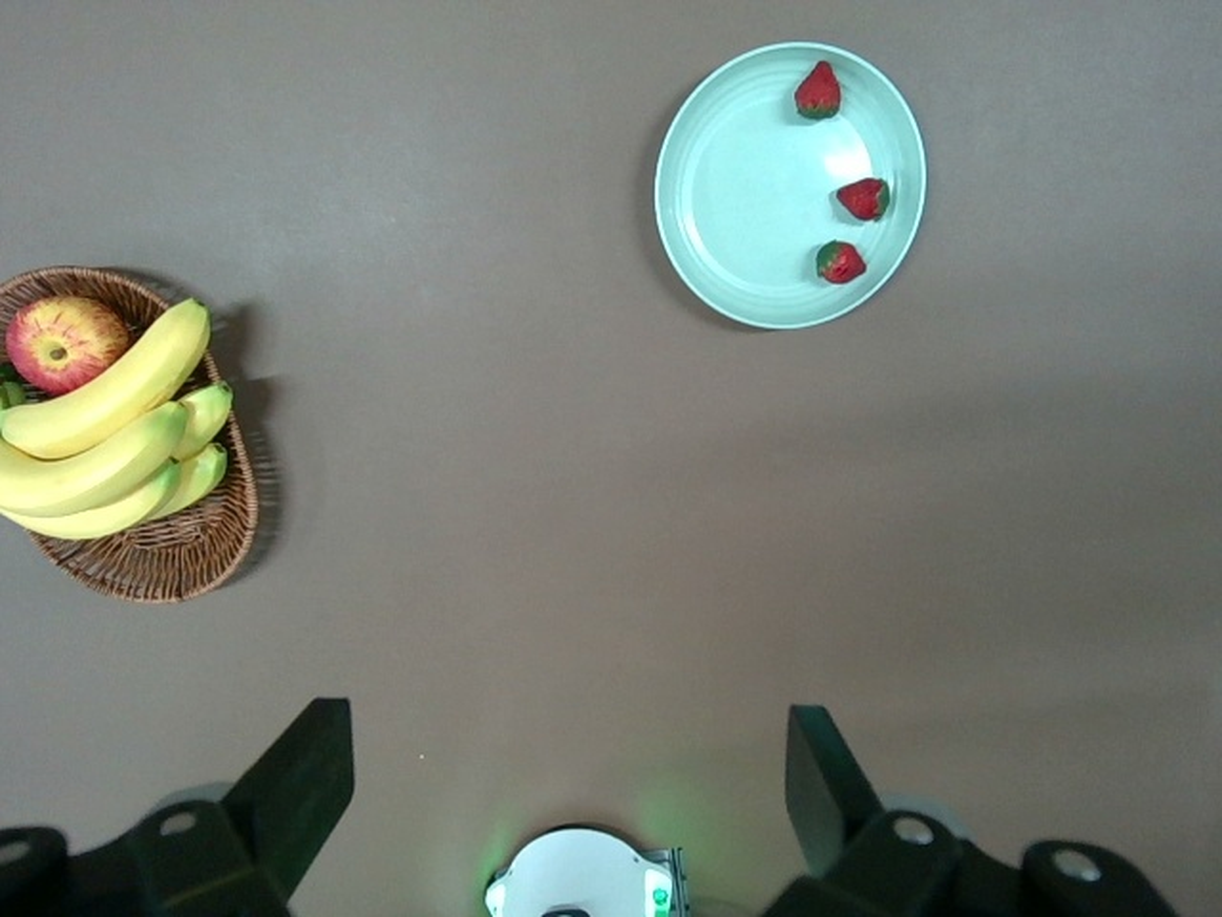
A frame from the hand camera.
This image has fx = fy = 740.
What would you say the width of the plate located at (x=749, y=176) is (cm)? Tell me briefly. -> For the plate located at (x=749, y=176), the width is 19.8 cm.
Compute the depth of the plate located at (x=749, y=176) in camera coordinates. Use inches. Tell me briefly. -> Seen from the camera, the plate located at (x=749, y=176) lies at a depth of 21.9 in.
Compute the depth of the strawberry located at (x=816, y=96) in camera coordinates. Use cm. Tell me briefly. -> Along the camera's viewing axis, the strawberry located at (x=816, y=96) is 51.9 cm out.
